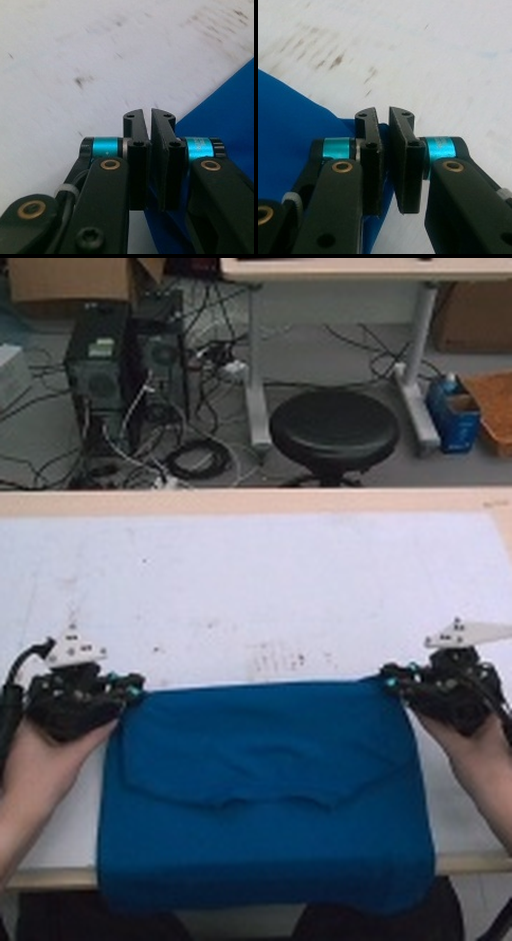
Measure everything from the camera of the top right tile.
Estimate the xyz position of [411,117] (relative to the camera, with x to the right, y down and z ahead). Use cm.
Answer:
(1.2, -0.4, 11.4)

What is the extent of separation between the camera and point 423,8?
0.233 metres

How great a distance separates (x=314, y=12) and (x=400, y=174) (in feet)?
0.687

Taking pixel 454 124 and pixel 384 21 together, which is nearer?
pixel 454 124

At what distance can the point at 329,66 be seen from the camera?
19.5 centimetres

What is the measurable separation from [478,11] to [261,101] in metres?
0.198

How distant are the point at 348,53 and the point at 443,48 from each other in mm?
77

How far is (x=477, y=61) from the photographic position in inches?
7.61

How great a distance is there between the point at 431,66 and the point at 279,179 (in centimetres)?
13.5

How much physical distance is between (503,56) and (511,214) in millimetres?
168

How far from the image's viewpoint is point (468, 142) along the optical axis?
156 mm

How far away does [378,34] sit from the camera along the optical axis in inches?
8.47

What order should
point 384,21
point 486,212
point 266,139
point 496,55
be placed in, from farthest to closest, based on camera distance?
point 384,21, point 496,55, point 266,139, point 486,212

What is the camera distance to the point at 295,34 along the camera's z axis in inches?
8.66

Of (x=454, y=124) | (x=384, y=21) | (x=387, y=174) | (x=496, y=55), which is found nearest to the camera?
(x=387, y=174)

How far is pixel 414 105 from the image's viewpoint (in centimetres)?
17.3

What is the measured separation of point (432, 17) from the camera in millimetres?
225

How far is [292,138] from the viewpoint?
0.139 metres

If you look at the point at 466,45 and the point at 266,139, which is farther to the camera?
the point at 466,45

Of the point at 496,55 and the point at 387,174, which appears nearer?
the point at 387,174

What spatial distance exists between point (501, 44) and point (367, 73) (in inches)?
4.23

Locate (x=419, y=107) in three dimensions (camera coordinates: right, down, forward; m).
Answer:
(0.023, -0.013, 0.171)

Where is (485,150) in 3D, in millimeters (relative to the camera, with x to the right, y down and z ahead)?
(60, 14, 153)
